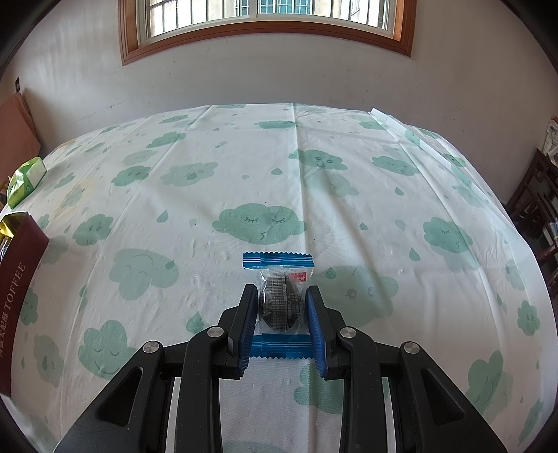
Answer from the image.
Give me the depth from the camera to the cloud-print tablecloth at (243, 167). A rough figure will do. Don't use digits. twenty-two centimetres
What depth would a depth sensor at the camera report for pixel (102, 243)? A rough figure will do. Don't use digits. fifteen centimetres
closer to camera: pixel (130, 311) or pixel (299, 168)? pixel (130, 311)
